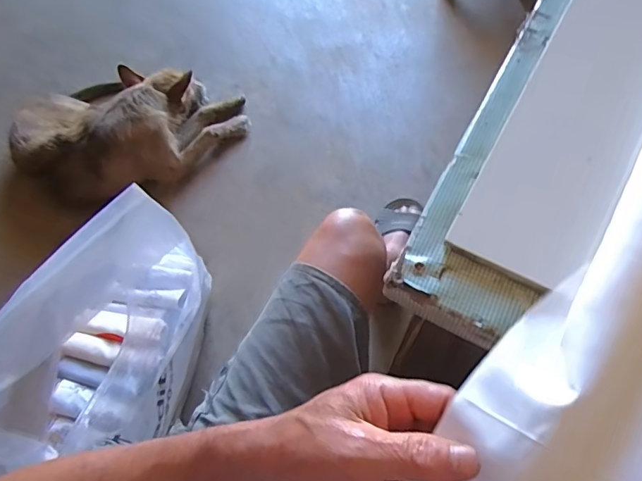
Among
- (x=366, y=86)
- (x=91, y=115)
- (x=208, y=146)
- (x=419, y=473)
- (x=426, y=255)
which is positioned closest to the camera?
(x=419, y=473)

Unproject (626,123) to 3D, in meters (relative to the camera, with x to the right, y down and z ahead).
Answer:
(0.234, -0.091, 0.379)

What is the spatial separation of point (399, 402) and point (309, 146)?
0.98 metres

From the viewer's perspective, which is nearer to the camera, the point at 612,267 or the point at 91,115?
the point at 612,267

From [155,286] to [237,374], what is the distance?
0.33 m

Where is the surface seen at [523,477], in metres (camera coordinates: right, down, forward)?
(0.105, 0.122, 0.260)

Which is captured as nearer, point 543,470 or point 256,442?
point 543,470

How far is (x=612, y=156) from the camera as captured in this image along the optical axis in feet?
1.21

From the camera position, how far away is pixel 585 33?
1.413ft

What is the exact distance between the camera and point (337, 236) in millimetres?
538

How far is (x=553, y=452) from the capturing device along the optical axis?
263 mm

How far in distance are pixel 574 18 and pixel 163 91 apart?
3.000 ft

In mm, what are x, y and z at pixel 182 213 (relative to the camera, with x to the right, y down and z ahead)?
(-328, -65, 1119)

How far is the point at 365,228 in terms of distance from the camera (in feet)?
1.80

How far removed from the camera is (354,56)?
4.494ft

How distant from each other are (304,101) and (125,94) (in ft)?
1.50

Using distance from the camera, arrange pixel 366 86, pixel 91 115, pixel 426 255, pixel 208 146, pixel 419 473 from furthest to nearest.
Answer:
pixel 366 86 > pixel 208 146 > pixel 91 115 > pixel 426 255 > pixel 419 473

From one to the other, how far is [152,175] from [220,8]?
27.82 inches

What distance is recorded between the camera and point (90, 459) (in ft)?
1.03

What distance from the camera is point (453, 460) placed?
25.9cm

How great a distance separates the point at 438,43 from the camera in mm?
1381

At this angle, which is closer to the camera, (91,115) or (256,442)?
(256,442)

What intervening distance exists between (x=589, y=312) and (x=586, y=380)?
0.04 m
